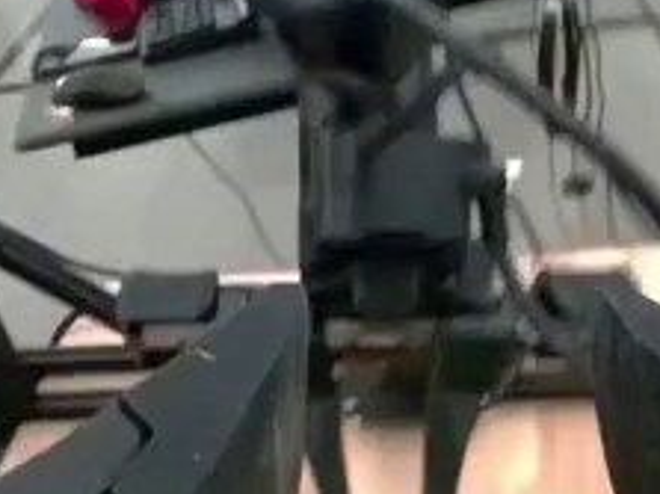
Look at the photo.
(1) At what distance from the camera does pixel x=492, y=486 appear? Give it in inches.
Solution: 28.6
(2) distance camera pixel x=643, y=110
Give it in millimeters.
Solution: 2519
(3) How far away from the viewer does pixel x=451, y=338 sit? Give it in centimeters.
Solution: 33.1
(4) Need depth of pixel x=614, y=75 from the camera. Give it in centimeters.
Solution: 267.4
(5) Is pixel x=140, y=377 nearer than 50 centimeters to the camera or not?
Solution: no
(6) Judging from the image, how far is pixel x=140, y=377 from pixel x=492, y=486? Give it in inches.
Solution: 13.3
